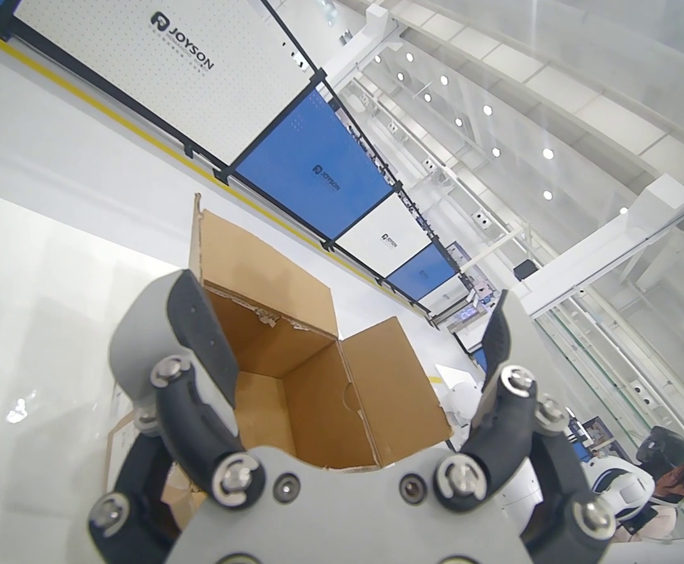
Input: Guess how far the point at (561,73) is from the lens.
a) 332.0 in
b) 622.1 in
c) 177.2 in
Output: c) 177.2 in
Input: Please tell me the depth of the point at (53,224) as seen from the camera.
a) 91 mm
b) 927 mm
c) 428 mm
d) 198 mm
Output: c) 428 mm
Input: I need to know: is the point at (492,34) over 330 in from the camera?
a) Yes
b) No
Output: b) No
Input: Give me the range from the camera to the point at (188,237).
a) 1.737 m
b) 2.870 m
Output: a) 1.737 m
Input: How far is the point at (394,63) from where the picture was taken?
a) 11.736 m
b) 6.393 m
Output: b) 6.393 m
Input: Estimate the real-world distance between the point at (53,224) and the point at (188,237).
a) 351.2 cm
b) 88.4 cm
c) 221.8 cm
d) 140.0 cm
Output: d) 140.0 cm
